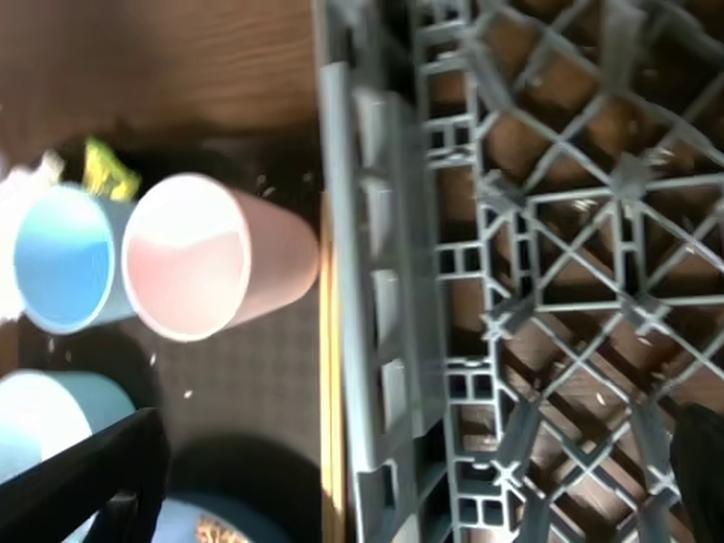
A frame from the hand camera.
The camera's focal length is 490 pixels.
Question: How much does the wrist need to advance for the fingertips to be even with the light-blue cup seen at (74, 223)? No need to be exact. Write numbers in words.
Answer: One hundred ninety millimetres

Question: Left or right: which way must the jaws travel to line up with the light-blue cup seen at (74, 223)?
Answer: Left

